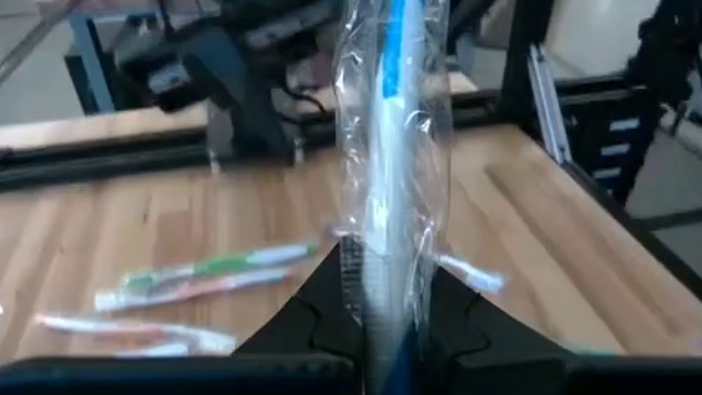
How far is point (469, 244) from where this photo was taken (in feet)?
1.604

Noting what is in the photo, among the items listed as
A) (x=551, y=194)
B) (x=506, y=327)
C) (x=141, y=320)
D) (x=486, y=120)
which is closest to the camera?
(x=506, y=327)

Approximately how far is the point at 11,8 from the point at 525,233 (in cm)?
496.1

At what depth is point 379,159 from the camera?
0.083 metres

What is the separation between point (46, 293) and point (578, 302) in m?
0.485

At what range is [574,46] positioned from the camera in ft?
9.438

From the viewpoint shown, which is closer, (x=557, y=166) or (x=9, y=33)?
(x=557, y=166)

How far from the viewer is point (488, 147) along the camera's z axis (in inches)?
25.08

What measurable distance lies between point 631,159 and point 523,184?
0.994 feet

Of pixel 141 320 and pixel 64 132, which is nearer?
pixel 141 320

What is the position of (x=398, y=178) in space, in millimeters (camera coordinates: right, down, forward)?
(8, -3, 82)

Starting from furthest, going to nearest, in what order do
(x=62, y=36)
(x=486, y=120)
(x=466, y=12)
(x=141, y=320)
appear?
1. (x=62, y=36)
2. (x=486, y=120)
3. (x=466, y=12)
4. (x=141, y=320)

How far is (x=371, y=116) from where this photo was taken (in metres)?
0.086

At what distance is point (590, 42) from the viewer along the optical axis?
289.5 cm

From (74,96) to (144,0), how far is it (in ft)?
5.057

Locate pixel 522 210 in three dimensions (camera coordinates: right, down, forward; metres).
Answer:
(0.187, 0.014, 0.531)

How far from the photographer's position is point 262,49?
0.895 feet

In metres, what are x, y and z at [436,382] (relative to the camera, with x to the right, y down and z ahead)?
(0.012, 0.026, 0.068)

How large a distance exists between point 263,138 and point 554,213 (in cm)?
35.5

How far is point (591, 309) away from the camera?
0.422 metres

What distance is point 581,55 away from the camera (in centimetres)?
277.8

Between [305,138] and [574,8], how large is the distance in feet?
11.114
